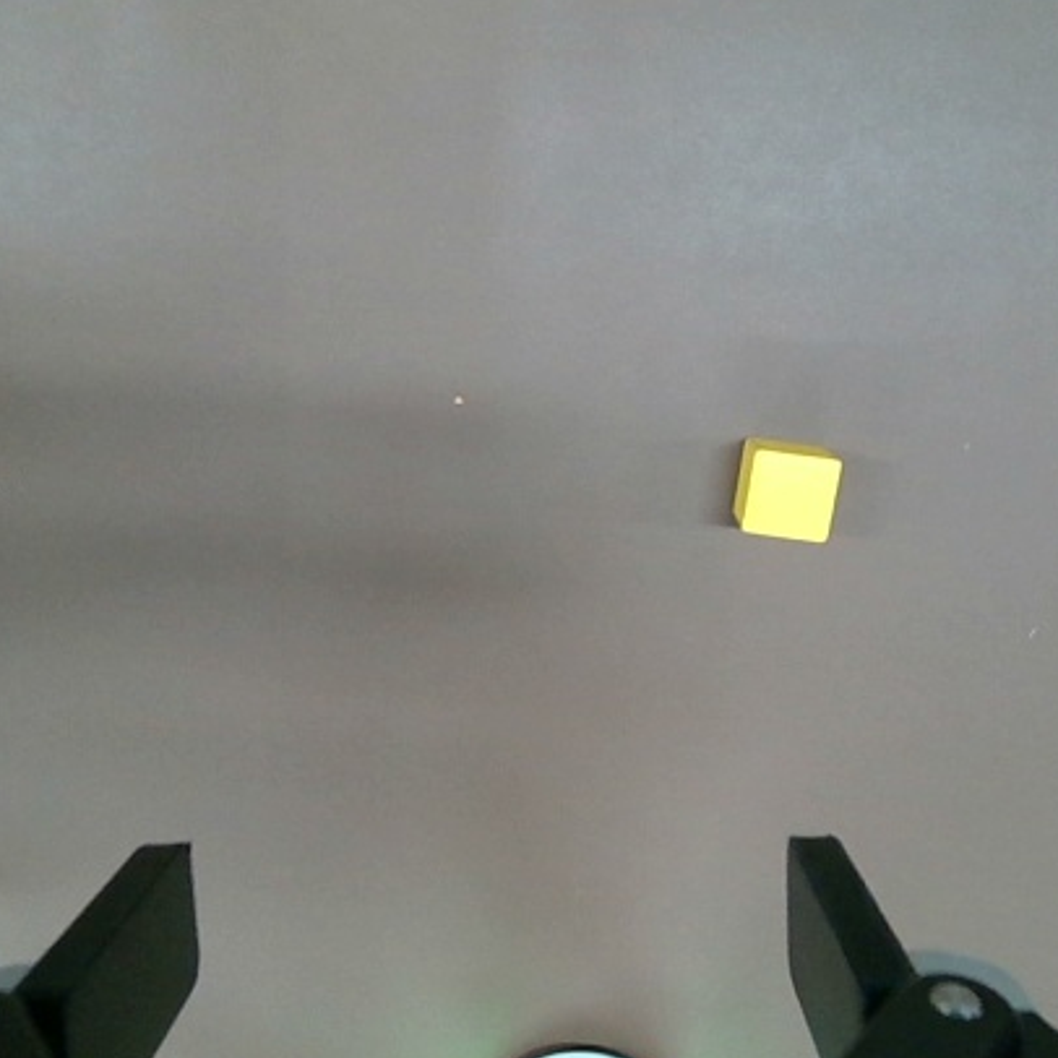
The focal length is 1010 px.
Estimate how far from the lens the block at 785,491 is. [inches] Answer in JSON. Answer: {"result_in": 22.8}
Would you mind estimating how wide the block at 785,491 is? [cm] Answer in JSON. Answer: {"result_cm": 5.8}
